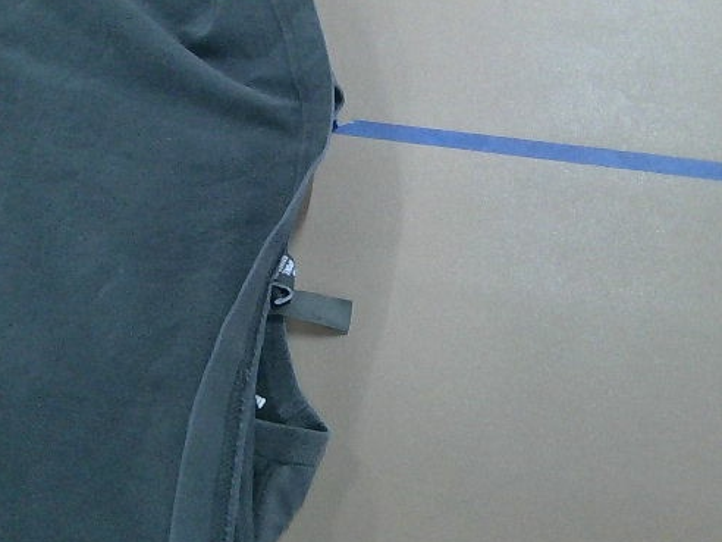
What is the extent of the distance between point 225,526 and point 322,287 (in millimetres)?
117

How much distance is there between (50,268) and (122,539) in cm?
13.8

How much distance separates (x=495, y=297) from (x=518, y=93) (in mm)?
116

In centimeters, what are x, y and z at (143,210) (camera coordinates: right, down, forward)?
(-11.2, -3.1, 34.5)

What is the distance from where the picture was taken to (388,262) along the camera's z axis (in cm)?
33.3

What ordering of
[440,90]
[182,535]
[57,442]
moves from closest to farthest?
[182,535], [57,442], [440,90]

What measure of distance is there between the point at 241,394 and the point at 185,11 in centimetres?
23.0

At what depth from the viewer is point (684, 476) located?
0.289 meters

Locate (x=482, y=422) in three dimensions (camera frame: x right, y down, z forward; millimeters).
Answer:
(53, 67, 302)

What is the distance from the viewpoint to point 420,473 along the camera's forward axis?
29.5 cm

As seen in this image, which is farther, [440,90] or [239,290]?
[440,90]

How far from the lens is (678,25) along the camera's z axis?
1.231 feet

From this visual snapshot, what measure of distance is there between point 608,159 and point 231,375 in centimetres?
21.3

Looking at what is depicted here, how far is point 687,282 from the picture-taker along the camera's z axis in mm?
321

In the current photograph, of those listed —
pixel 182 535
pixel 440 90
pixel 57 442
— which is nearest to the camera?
pixel 182 535

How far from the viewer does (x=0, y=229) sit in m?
0.344

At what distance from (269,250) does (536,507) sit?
166mm

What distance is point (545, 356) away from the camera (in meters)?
0.311

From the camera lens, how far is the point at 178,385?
0.311m

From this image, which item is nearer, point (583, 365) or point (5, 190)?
point (583, 365)

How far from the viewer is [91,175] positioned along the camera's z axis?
1.160ft

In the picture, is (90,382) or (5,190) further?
(5,190)

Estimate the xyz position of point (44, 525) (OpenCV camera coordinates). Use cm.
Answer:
(-14.0, 11.2, 29.0)
